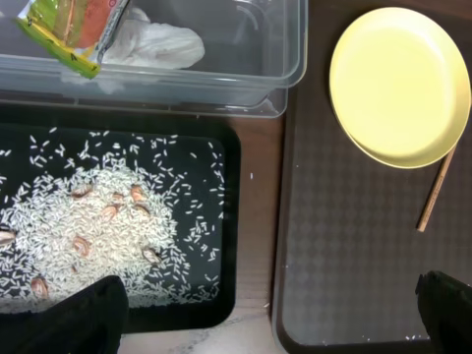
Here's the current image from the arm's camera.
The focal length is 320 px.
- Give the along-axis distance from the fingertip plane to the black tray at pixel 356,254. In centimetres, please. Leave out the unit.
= 21.6
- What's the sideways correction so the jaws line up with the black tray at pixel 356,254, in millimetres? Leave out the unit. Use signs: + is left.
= -98
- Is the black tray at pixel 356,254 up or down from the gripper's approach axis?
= down
